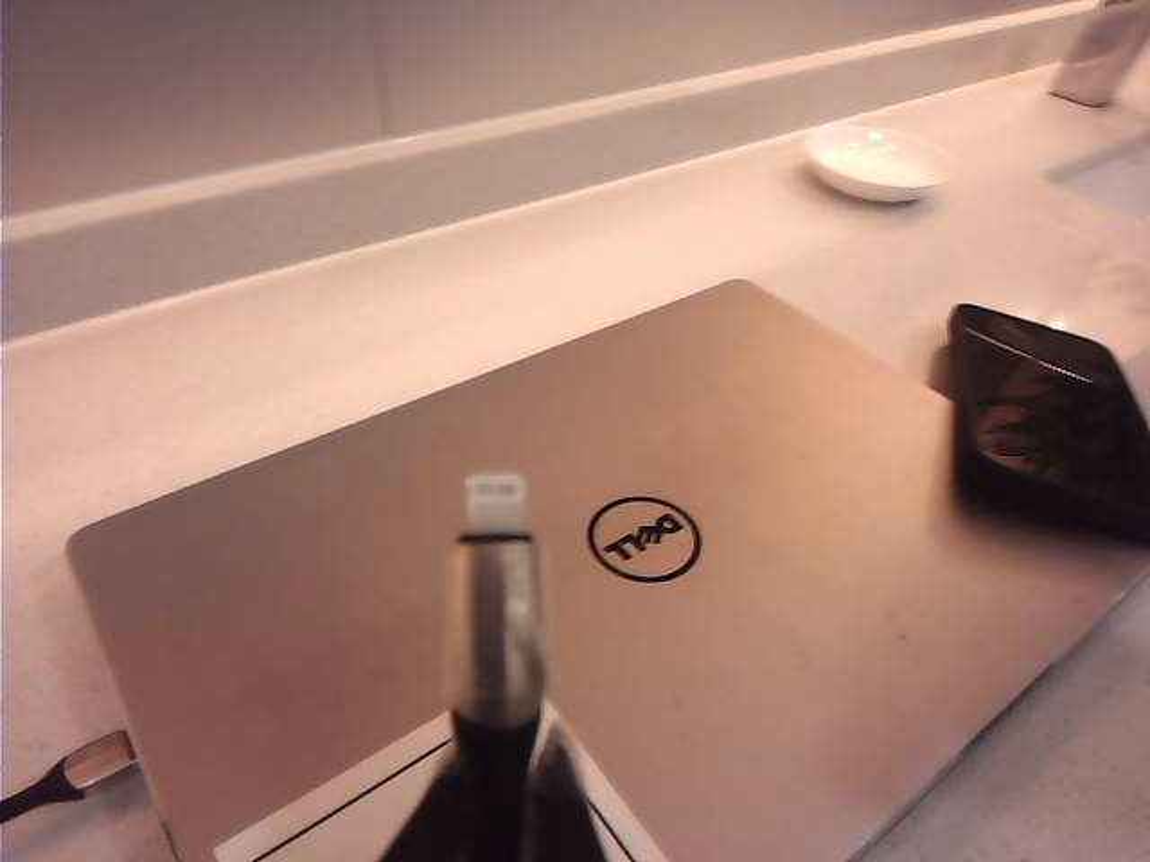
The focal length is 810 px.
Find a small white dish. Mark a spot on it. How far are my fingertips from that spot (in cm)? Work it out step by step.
Where the fingertips would meet: at (510, 759), depth ≈ 9.5 cm
Small white dish: at (875, 160), depth ≈ 59.4 cm
Ahead = object depth − fingertip depth = 59.4 − 9.5 = 49.9 cm
Right of the fingertips ≈ 21.6 cm
Down from the fingertips ≈ -23.6 cm
Straight-line distance = √(ahead² + right² + down²) = √(49.9² + 21.6² + (-23.6)²) = 59.3 cm
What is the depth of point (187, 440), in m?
0.34
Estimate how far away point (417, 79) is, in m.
0.45
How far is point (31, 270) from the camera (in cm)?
37.3
